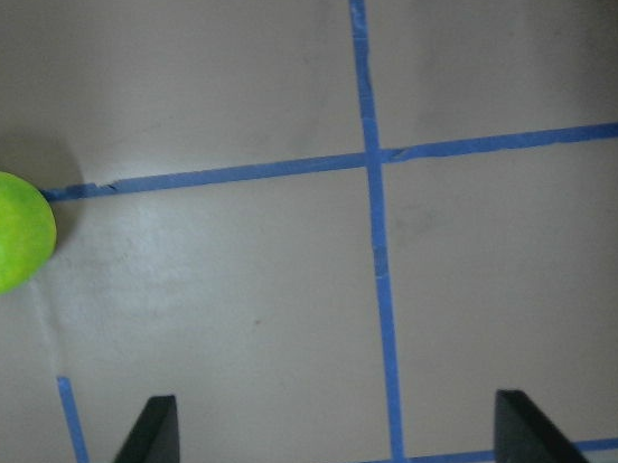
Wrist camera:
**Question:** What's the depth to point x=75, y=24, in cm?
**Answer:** 32.5

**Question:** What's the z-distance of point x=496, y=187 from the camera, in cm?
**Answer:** 35.6

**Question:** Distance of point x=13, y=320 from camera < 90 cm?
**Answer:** yes

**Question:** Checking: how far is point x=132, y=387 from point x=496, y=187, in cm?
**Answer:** 30.2

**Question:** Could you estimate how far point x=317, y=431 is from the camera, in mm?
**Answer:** 405

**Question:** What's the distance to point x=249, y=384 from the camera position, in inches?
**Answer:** 15.5

